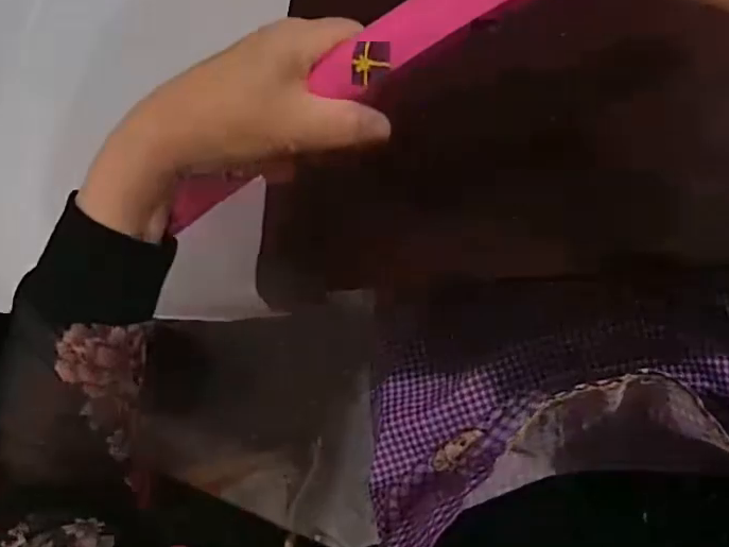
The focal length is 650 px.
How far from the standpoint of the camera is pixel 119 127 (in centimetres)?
28.6

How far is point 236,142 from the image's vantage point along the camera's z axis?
279mm

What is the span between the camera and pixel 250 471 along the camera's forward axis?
118.9 cm

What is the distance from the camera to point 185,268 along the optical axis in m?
0.455

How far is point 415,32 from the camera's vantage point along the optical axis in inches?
10.65

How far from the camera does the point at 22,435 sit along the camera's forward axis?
458 millimetres

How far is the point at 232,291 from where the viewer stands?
17.50 inches
